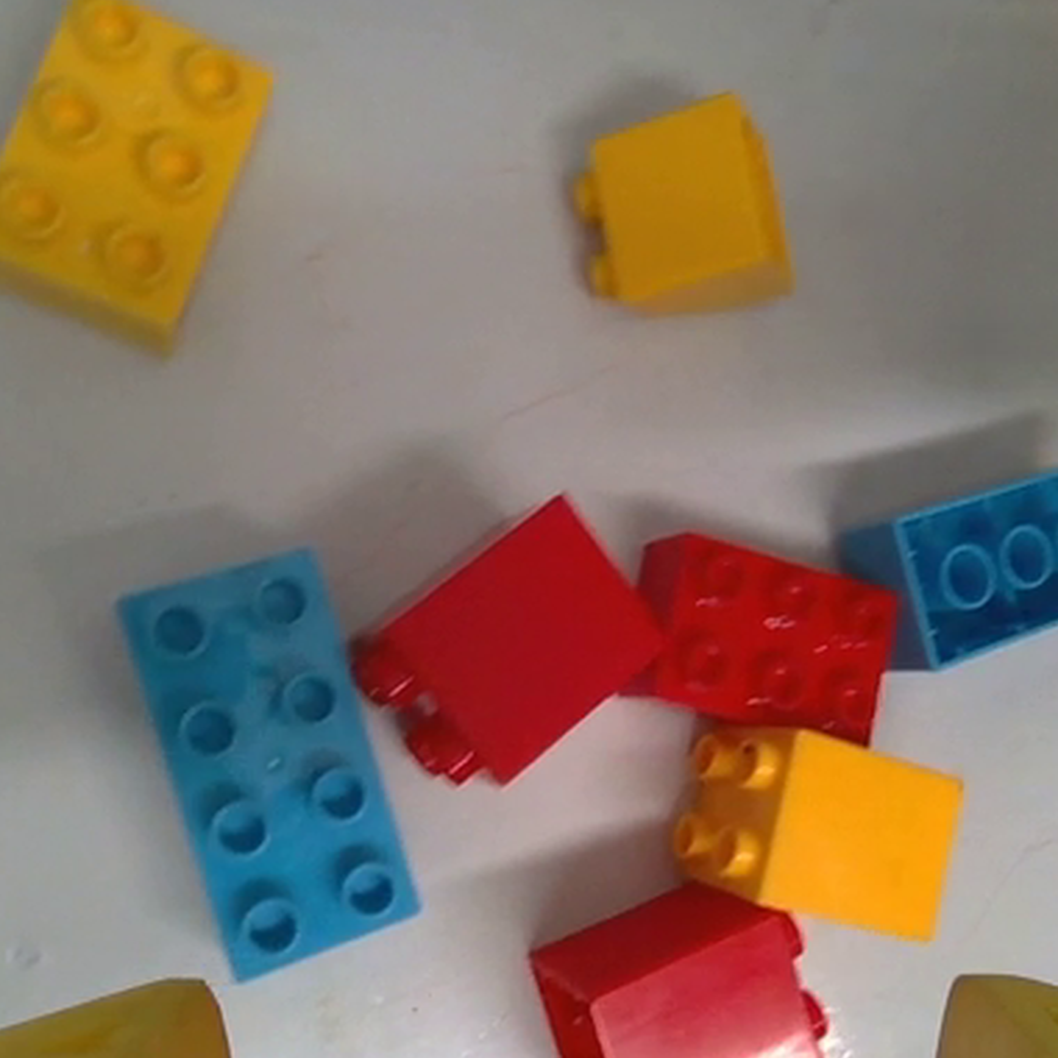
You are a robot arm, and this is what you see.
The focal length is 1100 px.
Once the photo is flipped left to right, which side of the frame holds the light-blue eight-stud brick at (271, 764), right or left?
Right
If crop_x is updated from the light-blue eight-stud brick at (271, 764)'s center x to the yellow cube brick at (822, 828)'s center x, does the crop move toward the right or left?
Right
